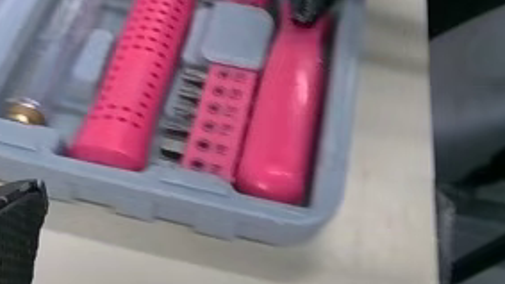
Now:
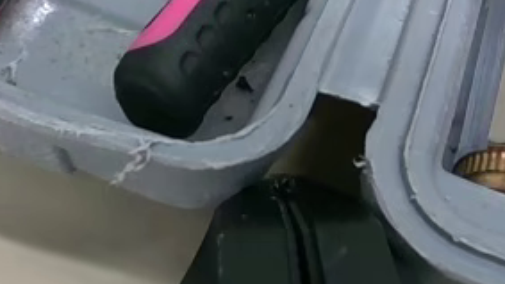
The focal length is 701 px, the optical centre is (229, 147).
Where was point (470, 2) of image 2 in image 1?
[15, 48]
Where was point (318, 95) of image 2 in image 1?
out of view
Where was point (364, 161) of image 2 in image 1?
out of view
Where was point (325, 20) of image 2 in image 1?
out of view
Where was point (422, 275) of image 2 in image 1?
out of view
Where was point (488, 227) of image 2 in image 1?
out of view
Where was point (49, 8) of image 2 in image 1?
out of view
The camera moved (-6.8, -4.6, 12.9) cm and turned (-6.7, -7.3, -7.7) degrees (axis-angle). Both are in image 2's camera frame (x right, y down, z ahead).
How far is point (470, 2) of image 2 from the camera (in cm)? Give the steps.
In image 1: (15, 48)
Lens distortion: small
Corrected for the turn = (15, 48) rotated by (6.7, 7.3, 7.7) degrees = (126, -55)
Shift in x = 126 − 470 = -344 px
Pixels from centre = 126 − 229 = -103 px
Depth = (focal length × move right − pixels from centre × move ahead) ÷ shift = (701 × (-6.8) − (-103) × 12.9) ÷ (-344) = (-4766.8 − (-1328.7)) ÷ (-344) = -3438.1 ÷ (-344) = 10.0 cm
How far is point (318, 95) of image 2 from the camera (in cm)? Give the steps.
In image 1: out of view, so can't triangulate
Depth ≈ 8.9 cm
